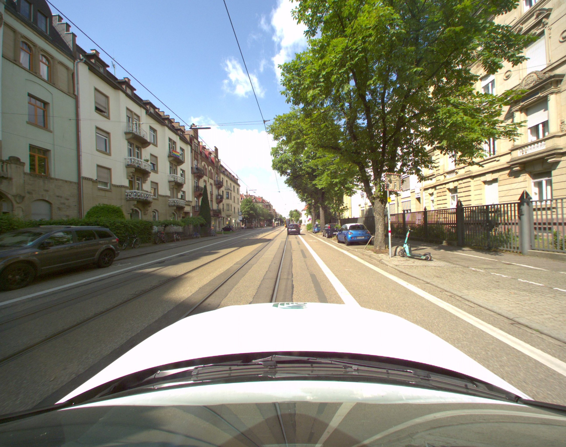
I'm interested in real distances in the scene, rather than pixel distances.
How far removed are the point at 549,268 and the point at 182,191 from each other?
1520 inches

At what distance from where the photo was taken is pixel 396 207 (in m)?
29.0

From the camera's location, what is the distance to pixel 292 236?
87.3 ft

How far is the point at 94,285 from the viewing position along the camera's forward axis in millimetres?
5826

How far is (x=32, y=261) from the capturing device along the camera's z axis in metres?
6.30

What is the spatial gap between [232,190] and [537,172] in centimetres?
6215

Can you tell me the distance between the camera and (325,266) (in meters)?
7.49

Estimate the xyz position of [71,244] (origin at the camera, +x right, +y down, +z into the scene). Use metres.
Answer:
(-7.49, 0.76, 7.37)

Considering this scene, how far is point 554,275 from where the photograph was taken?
521 centimetres

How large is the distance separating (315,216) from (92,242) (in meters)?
43.6

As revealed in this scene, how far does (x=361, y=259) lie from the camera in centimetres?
877

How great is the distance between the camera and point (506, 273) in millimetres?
5732

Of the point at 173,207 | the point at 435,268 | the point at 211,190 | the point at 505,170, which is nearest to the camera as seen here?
the point at 435,268

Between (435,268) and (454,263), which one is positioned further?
(454,263)

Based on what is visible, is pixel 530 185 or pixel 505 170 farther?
pixel 505 170

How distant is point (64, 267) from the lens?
23.5ft

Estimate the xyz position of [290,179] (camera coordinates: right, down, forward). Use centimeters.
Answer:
(47, -621, 3101)

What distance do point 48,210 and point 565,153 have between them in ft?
106

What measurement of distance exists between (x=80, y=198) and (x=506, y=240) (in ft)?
96.9

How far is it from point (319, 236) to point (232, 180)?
151 feet

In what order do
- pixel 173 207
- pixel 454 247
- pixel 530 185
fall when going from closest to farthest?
pixel 454 247 < pixel 530 185 < pixel 173 207

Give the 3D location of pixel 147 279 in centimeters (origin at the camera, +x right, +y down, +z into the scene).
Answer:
(-409, 166, 621)

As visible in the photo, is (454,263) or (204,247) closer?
(454,263)
